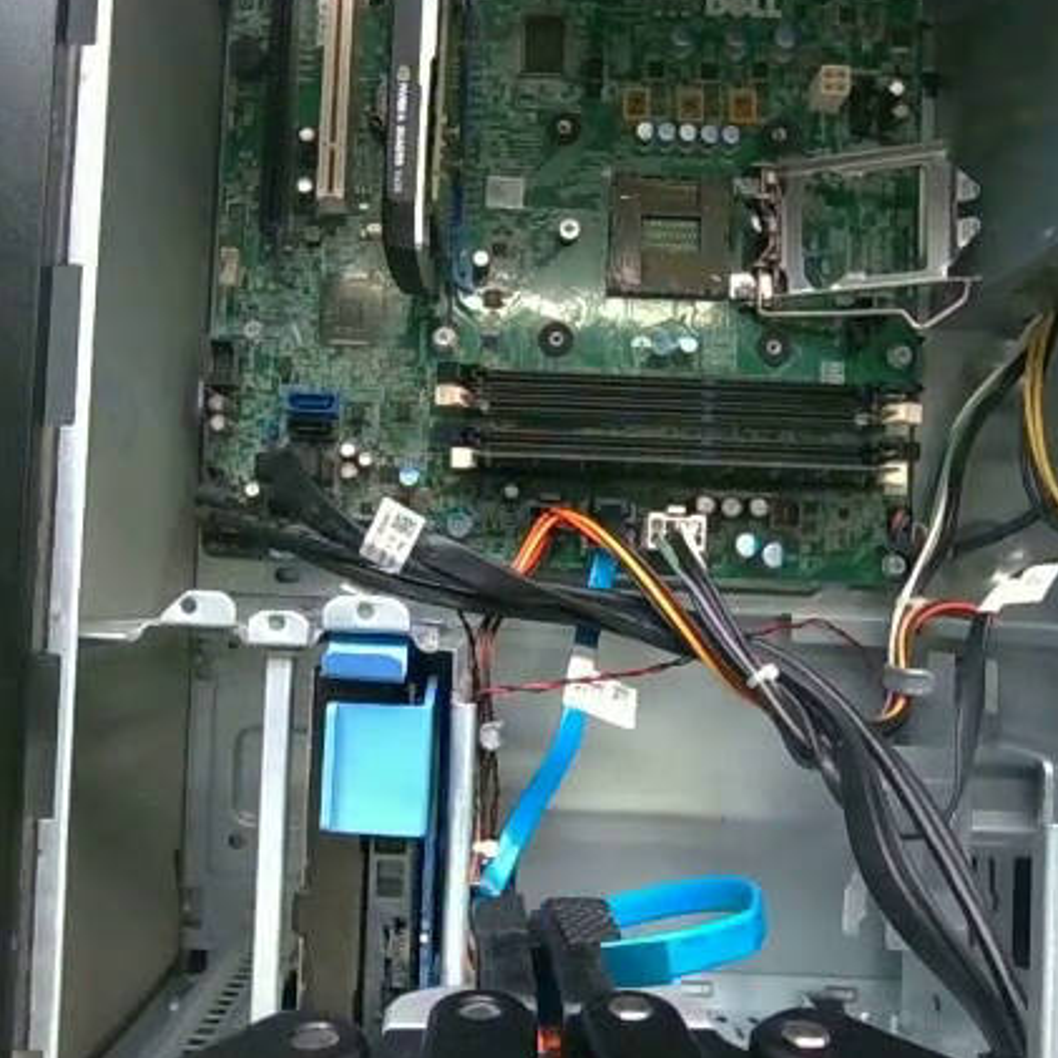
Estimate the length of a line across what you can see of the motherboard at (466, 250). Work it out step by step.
Physical span: about 23.9 cm
Edges: (218, 241), (919, 269)
Apparent span = sqrt((919 - 218)^2 + (269 - 241)^2) = 702 px
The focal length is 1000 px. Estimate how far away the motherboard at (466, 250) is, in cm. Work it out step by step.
Distance from the camera = focal length * physical span / apparent span = 1000 * 23.9 / 702 = 34.0 cm
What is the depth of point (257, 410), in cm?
34.3
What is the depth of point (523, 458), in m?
0.318
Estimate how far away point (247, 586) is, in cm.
35.2
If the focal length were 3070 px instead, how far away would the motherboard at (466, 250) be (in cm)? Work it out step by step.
Distance from the camera = focal length * physical span / apparent span = 3070 * 23.9 / 702 = 104.5 cm
